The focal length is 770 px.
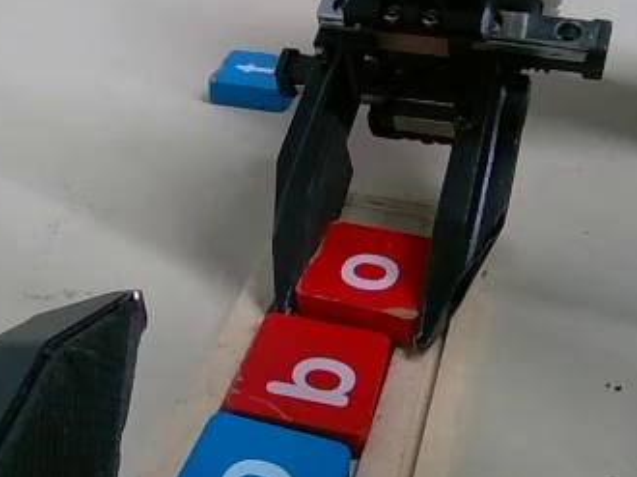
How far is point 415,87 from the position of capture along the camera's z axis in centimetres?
20.3

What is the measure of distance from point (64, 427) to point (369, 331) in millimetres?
102

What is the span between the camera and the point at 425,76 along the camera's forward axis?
0.20m

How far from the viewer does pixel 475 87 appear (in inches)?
7.57

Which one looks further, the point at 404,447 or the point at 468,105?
the point at 468,105

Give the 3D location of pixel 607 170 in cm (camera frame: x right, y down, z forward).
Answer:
(8.8, -2.1, 23.3)

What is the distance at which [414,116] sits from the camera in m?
0.21

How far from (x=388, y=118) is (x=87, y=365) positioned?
147 millimetres

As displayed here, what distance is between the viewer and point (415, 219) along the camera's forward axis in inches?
7.88

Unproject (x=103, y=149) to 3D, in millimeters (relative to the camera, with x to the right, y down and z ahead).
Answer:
(-66, -27, 240)

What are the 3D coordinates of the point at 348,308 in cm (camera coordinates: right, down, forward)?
(0.7, 1.5, 17.0)

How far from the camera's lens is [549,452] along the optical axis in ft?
0.49

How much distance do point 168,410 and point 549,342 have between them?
0.09 metres

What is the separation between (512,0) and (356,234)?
0.229ft

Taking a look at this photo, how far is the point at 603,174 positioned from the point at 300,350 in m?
0.12

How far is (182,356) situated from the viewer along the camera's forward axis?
0.556 ft

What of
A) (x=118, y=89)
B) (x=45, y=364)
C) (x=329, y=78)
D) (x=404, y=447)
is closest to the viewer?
(x=45, y=364)

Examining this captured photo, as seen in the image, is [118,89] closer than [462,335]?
No

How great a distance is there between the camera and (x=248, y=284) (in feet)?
0.60

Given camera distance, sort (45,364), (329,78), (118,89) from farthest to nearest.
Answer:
(118,89), (329,78), (45,364)

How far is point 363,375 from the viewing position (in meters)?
0.15

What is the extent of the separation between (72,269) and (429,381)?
0.09 meters

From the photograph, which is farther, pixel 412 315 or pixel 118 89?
pixel 118 89
